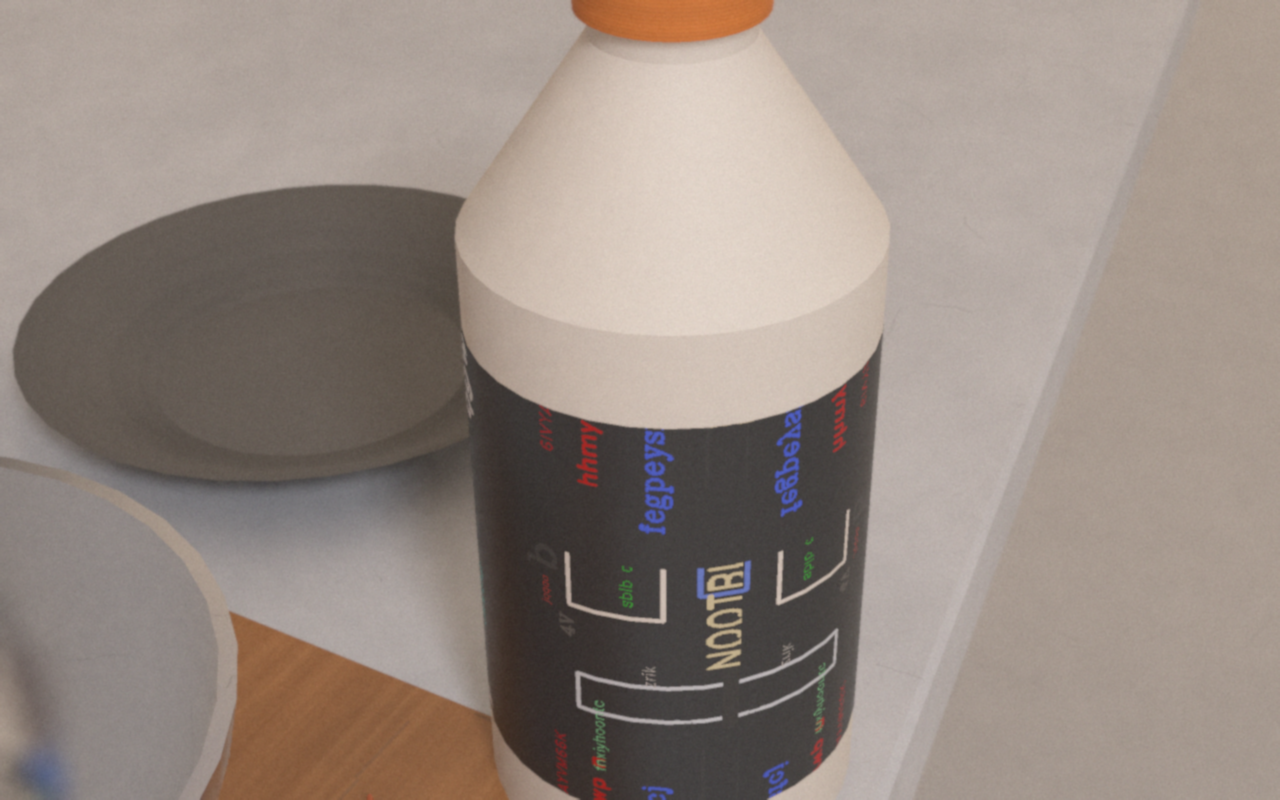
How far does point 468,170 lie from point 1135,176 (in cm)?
22.4

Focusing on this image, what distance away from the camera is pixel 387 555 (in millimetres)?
396

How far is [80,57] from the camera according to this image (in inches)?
24.84

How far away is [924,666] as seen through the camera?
36.4 centimetres

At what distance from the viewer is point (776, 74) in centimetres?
26.5

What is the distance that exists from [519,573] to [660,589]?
26mm

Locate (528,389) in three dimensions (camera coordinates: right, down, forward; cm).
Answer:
(-1.7, -0.2, 27.0)

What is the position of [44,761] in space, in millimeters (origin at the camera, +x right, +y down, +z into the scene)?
(-109, 66, 328)

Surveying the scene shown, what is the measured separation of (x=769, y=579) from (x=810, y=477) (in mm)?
19

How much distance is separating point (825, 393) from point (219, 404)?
21.3 cm

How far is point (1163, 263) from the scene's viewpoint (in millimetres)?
1778

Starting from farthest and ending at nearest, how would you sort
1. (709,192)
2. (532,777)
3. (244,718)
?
(244,718)
(532,777)
(709,192)

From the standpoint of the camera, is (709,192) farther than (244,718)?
No

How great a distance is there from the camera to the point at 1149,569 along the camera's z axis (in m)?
1.38

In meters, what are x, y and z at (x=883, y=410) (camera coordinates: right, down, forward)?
(0.060, 0.003, 0.441)

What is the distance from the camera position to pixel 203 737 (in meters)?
0.29

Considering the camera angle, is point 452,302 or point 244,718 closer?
point 244,718

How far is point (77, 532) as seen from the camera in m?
0.33

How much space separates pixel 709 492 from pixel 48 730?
14.1 cm

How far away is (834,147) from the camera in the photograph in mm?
274

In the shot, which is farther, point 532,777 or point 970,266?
point 970,266

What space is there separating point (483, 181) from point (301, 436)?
16.3cm

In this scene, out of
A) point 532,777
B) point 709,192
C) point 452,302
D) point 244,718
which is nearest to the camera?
point 709,192
